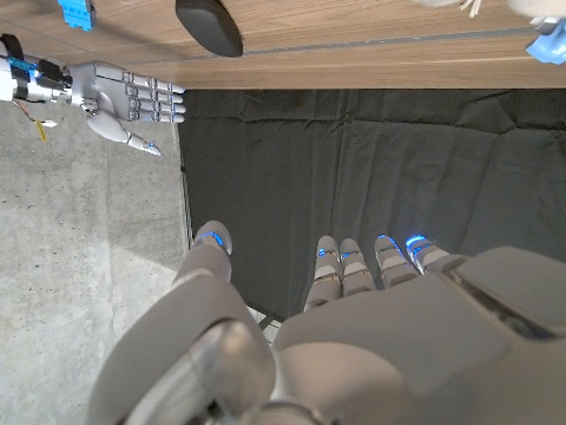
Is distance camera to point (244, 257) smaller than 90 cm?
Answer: Nope
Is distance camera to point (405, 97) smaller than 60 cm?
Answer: Nope
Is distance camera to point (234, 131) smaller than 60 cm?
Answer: Nope
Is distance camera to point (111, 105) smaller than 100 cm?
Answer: Yep
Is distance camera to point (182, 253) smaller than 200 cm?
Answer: Yep
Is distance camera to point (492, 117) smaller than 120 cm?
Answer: Yep
